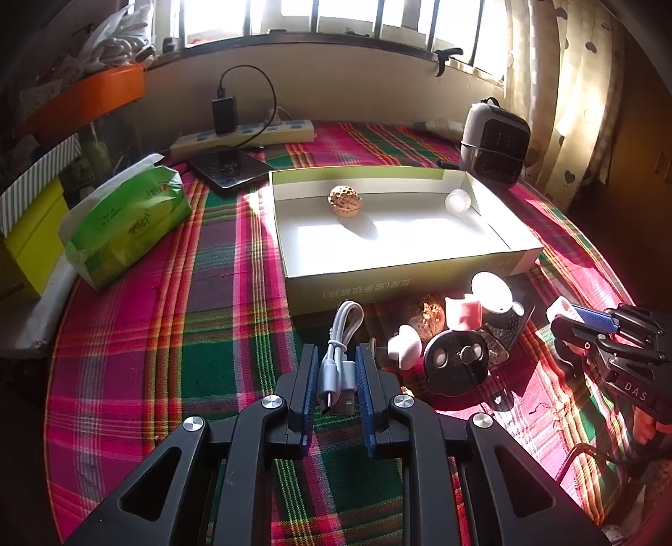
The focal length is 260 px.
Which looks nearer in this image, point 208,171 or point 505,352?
point 505,352

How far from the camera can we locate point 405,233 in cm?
23.3

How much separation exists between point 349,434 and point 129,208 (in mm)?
257

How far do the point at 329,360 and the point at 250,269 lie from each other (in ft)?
0.370

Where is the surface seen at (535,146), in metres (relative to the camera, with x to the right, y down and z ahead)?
(0.440, -0.307, 0.380)

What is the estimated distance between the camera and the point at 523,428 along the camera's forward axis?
119mm

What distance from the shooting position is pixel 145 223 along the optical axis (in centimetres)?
18.5

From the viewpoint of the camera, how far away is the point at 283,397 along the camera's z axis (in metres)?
0.084

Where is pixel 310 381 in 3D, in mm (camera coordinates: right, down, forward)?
(-10, 37, 94)

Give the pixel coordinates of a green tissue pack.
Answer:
(126,221)

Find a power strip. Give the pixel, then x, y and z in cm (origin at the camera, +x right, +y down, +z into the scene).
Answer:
(248, 135), at (-14.4, -24.9, 35.9)

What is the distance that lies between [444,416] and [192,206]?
29.4cm

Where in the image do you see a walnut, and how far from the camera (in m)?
(345, 200), 0.225 m

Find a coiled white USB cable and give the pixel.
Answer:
(341, 361)

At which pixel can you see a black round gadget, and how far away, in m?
[456, 366], 0.134 m

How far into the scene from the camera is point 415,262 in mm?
154

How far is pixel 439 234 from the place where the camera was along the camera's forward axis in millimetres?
238

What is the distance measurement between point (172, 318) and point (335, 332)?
12.1cm

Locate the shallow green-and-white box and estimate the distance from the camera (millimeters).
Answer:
[403, 279], 164 millimeters

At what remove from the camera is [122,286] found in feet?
0.562

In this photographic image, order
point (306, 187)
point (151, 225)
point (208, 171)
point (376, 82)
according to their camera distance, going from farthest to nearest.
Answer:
point (376, 82) → point (208, 171) → point (306, 187) → point (151, 225)

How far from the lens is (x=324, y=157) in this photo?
1.111 feet

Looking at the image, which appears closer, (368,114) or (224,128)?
(224,128)
